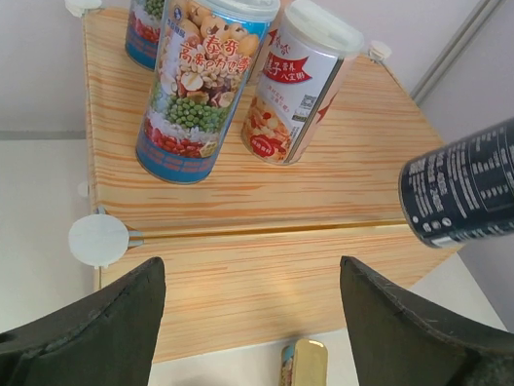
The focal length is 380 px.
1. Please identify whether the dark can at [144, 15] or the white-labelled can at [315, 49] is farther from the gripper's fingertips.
dark can
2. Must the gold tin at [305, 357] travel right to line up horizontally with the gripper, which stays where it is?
nope
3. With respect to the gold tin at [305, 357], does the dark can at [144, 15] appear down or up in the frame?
up
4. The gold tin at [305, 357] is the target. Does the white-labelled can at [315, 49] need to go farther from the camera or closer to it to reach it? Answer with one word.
farther
